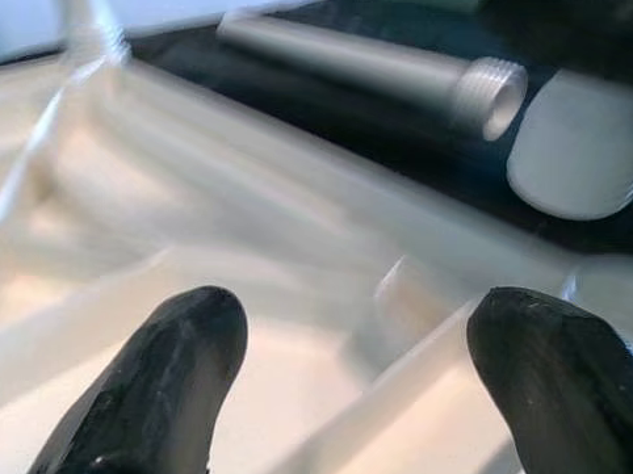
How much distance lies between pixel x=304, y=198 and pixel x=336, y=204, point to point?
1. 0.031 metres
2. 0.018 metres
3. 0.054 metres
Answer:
2
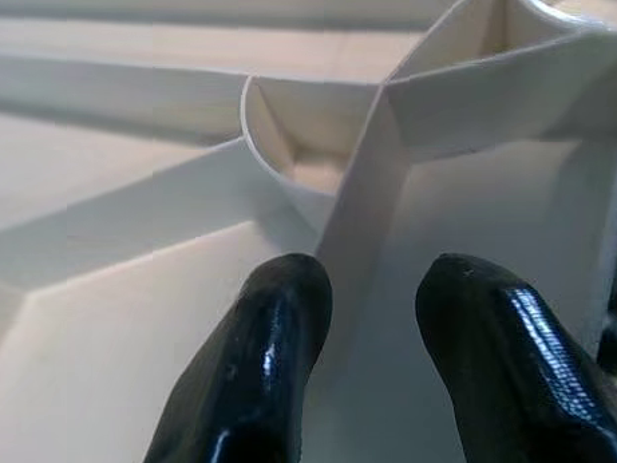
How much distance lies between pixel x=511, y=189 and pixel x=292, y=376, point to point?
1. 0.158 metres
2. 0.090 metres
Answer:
2
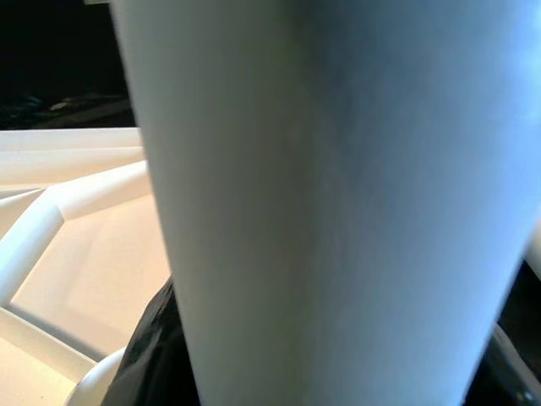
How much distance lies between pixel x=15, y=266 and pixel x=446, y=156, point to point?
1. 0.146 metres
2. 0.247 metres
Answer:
2
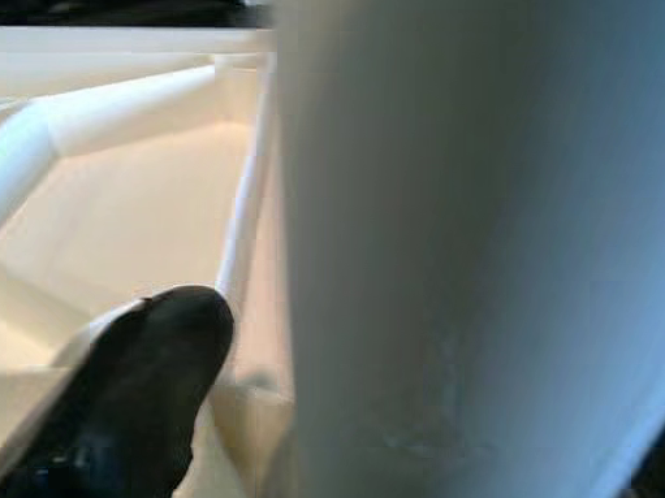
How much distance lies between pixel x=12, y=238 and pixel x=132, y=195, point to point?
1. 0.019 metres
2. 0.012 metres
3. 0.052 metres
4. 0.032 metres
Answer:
3
